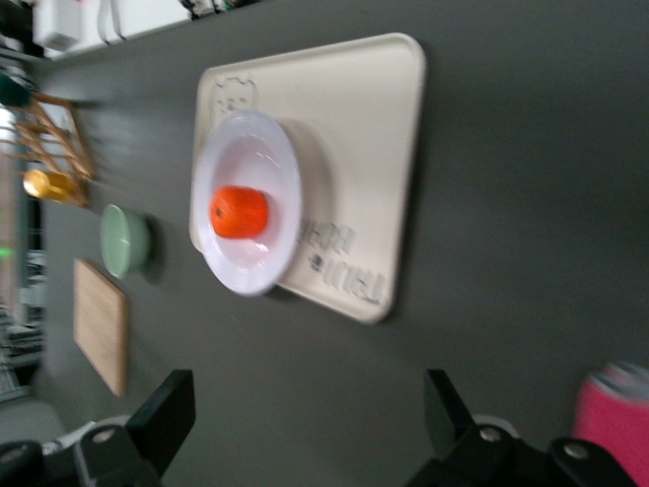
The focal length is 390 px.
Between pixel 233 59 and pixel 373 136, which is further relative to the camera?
pixel 233 59

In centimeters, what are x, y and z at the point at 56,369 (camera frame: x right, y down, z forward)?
(-94.3, 43.4, 135.0)

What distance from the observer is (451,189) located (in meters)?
0.324

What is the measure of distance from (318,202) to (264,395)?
0.272m

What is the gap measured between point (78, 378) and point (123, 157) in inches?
29.12

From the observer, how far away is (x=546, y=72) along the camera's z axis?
27.3 cm

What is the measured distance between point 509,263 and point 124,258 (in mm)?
713

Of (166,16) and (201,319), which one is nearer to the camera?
(201,319)

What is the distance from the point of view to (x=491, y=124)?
300 millimetres

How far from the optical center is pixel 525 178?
28.4cm

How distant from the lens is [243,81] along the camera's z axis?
515 mm

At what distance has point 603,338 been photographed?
0.840 ft

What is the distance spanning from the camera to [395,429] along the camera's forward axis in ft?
1.228

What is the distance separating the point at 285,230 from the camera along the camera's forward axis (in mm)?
455

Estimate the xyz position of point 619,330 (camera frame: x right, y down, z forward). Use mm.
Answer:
(187, 55, 250)

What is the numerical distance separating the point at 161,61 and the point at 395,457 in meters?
0.710

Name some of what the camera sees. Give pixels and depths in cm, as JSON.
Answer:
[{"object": "plate", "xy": [275, 162], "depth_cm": 47.4}, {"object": "orange", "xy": [240, 211], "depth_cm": 45.6}]

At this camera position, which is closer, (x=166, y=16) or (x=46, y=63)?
(x=166, y=16)
